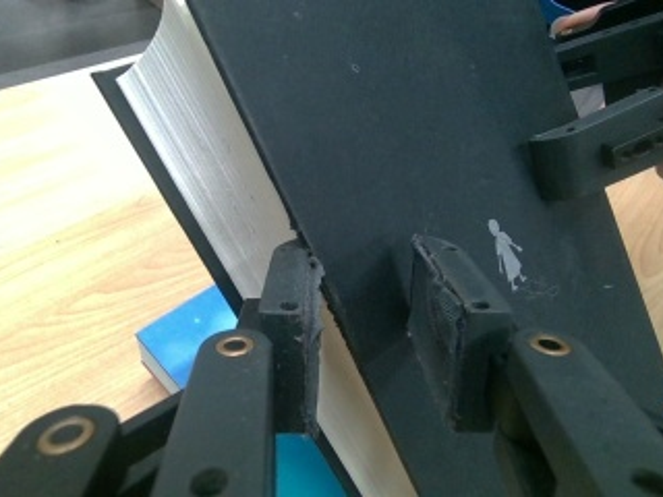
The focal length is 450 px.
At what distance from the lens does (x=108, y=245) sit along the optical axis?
28.3cm

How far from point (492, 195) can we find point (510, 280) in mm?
30

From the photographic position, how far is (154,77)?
114 mm

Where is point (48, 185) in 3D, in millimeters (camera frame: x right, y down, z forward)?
(-199, -44, 308)

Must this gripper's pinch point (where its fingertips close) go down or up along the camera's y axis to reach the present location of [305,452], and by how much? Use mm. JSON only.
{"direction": "down", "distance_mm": 77}

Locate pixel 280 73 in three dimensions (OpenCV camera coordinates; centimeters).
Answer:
(-1.1, -3.7, 9.5)

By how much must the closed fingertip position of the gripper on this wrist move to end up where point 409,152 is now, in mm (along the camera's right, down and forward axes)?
(14, -32, 1)

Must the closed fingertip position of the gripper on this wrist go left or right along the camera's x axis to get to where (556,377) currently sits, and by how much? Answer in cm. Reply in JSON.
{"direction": "right", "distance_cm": 2.3}

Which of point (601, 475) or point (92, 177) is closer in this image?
point (601, 475)

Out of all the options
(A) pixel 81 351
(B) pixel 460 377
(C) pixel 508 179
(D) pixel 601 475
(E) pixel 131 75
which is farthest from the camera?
(A) pixel 81 351

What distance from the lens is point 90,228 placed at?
289mm

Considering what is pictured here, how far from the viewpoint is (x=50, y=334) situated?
0.238 m

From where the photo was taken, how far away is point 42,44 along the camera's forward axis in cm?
147.6

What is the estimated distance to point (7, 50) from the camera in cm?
142.3

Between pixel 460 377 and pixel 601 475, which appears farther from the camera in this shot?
pixel 460 377

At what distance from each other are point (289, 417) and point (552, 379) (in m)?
0.041

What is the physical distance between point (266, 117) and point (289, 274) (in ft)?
0.132

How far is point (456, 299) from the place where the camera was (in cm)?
7.6

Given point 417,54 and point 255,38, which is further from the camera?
point 417,54

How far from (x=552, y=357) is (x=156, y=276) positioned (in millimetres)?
252

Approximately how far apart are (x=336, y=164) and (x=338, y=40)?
0.029 meters

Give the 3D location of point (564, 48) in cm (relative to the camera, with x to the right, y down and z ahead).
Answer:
(10.5, -9.0, 20.5)

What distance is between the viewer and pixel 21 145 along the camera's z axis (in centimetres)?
32.9

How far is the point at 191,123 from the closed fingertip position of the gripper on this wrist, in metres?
0.058

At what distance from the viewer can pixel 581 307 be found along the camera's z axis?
7.11 inches

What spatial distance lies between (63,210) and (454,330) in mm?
301

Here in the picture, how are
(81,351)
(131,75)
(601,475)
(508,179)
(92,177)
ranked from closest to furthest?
(601,475) → (131,75) → (508,179) → (81,351) → (92,177)
